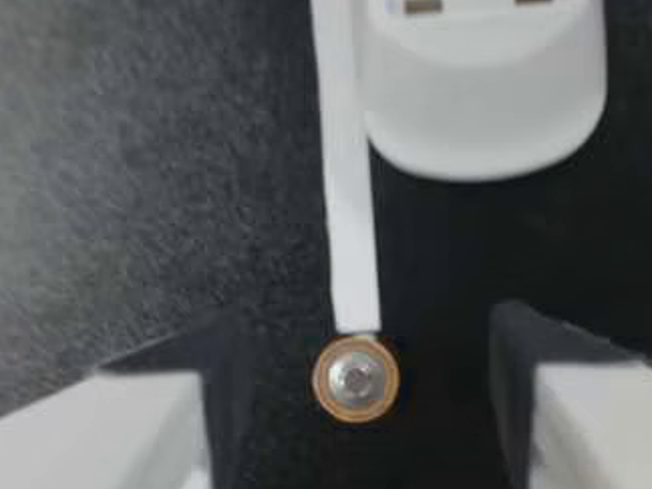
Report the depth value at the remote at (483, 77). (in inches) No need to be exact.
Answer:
9 inches
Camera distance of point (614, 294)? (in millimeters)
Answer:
251 millimeters
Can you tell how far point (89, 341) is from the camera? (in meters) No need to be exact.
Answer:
0.26 meters
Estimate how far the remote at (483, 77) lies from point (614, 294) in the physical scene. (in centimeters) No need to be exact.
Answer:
5 centimeters
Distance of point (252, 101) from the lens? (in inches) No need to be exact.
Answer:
10 inches
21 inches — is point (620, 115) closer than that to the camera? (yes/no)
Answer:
yes
